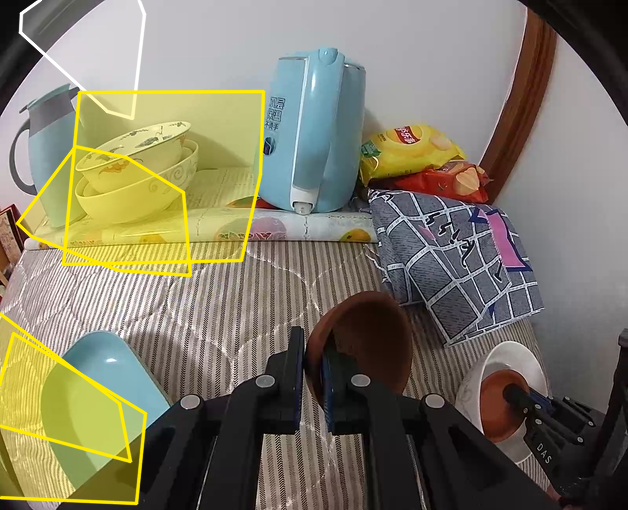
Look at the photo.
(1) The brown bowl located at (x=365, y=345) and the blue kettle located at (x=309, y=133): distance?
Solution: 17.0cm
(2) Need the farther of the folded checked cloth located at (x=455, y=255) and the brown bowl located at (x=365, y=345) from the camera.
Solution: the folded checked cloth
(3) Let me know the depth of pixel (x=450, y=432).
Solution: 5.0cm
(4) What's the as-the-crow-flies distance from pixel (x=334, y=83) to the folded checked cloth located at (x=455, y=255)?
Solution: 22.8cm
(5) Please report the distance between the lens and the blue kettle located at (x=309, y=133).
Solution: 18.0cm
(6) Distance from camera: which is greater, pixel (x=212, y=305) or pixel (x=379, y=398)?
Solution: pixel (x=212, y=305)
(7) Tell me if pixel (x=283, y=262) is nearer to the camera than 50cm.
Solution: yes
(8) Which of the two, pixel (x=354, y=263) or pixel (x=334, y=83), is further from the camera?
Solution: pixel (x=354, y=263)
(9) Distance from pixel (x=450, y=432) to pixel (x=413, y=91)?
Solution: 46.8cm
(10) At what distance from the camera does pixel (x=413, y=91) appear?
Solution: 30.6cm
